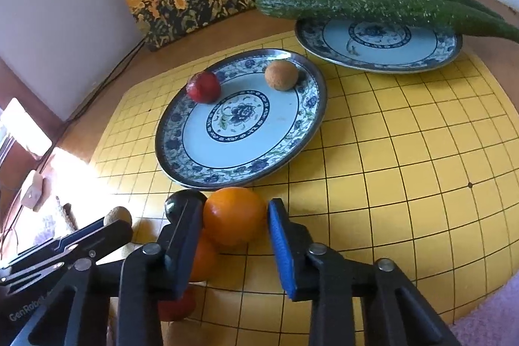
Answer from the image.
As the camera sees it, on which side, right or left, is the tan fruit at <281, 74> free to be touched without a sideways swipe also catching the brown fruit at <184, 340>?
right
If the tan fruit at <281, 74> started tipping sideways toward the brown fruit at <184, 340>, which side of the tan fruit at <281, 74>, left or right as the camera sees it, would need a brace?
left
